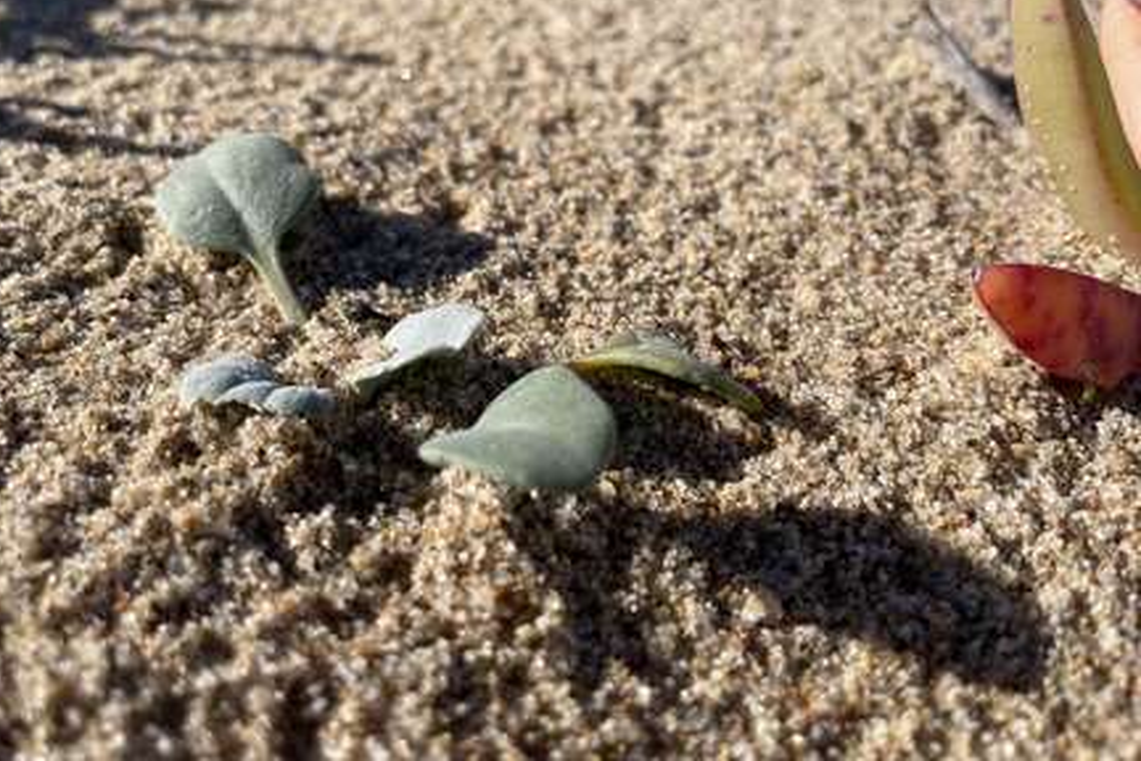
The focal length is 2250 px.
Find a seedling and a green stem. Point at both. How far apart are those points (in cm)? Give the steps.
Seedling: at (571, 416), depth ~ 26.1 cm
Green stem: at (278, 286), depth ~ 30.1 cm
Gap in the image plane ~ 4.1 cm
Depth gap = 30.1 - 26.1 = 4.0 cm
Distance = sqrt(gap in the image plane**2 + depth gap**2) = sqrt(4.1**2 + 4.0**2) = 5.7 cm
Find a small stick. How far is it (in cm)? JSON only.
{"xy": [970, 72], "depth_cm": 36.3}
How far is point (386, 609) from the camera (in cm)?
25.7
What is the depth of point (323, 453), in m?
0.272
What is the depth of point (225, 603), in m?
0.254
